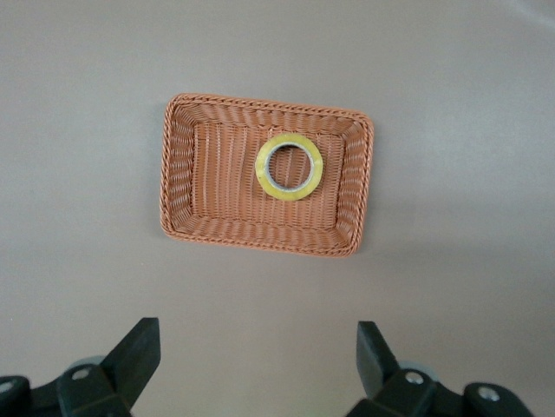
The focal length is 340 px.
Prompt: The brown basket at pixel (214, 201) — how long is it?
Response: About 0.344 m.

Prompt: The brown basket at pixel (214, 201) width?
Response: About 0.244 m.

